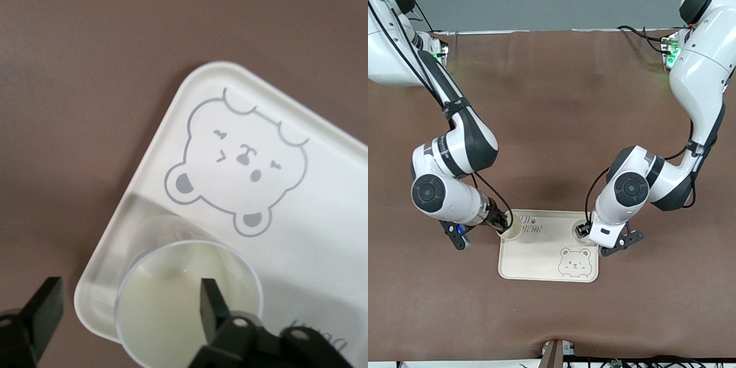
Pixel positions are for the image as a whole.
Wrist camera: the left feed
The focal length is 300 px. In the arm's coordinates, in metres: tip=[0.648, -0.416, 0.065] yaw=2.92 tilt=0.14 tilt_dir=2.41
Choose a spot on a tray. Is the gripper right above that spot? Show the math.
Tray: pixel (331, 214)
Going straight down, the gripper lands at: (131, 299)
Error right in the picture ≈ 0.168 m
Error up in the picture ≈ 0.025 m
Picture right, in the arm's axes = (cos(yaw), sin(yaw)) = (cos(2.92), sin(2.92)) = (-0.976, 0.220)
Picture up, in the arm's axes = (-sin(yaw), cos(yaw)) = (-0.220, -0.976)
Move = error right · picture right + error up · picture up = 0.168 · (-0.976, 0.220) + 0.025 · (-0.220, -0.976) = (-0.169, 0.013) m
Goal = tip + move = (0.648, -0.416) + (-0.169, 0.013) = (0.479, -0.403) m
Distance to move = √((-0.169)² + 0.013²) = 0.169 m
Lined up (within 0.02 m)? 0.169 ≥ 0.02, so no
